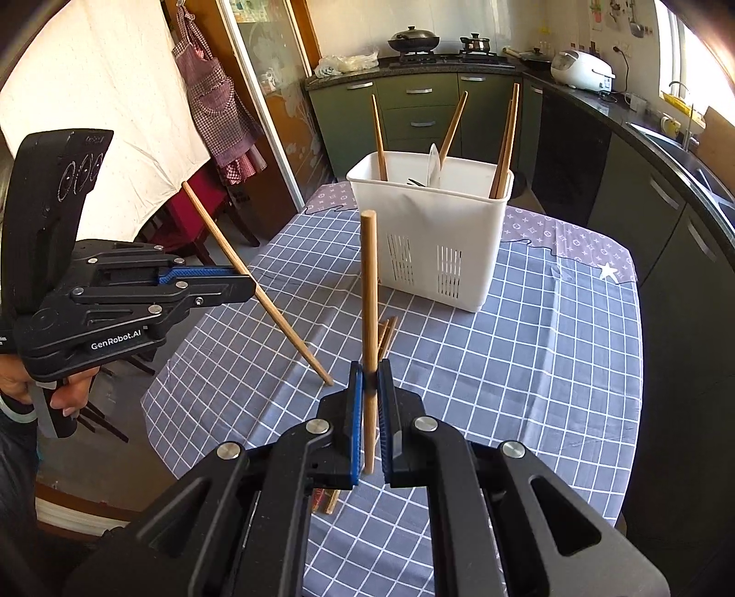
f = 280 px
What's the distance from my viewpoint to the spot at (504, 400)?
24.6 centimetres
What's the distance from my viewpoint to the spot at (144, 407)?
31.5 centimetres
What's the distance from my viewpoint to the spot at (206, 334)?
37.8 centimetres
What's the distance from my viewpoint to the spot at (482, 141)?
147.2 centimetres
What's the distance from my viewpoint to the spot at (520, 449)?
6.5 centimetres
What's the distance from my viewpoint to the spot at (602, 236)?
33.6 centimetres
